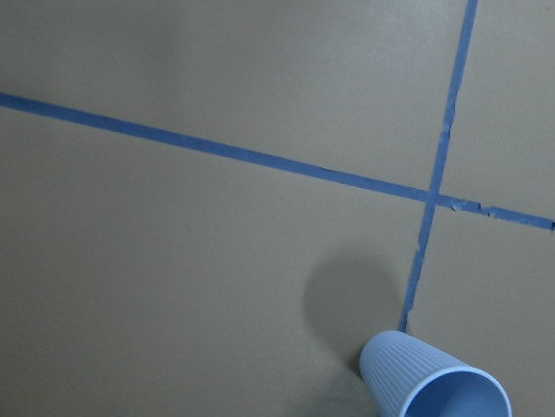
<question>what is distance of the point at 113,409 to the camera</question>
<answer>approx. 35.9 cm</answer>
<question>What's the depth to the point at 45,33?</question>
<answer>approx. 33.0 cm</answer>
<question>what is distance of the point at 257,103 to the camera</question>
<answer>approx. 35.9 cm</answer>
<question>Say the depth of the point at 119,367.</question>
<answer>approx. 35.8 cm</answer>
<question>Please tell me the depth of the point at 244,361 as seen from the camera.</question>
<answer>approx. 37.4 cm</answer>
<question>Report the depth value at the point at 15,38.</question>
<answer>approx. 32.7 cm</answer>
<question>In this photo, does the point at 77,88 lie less than 21 cm from the point the shot was taken from? (yes/no)</question>
<answer>no</answer>
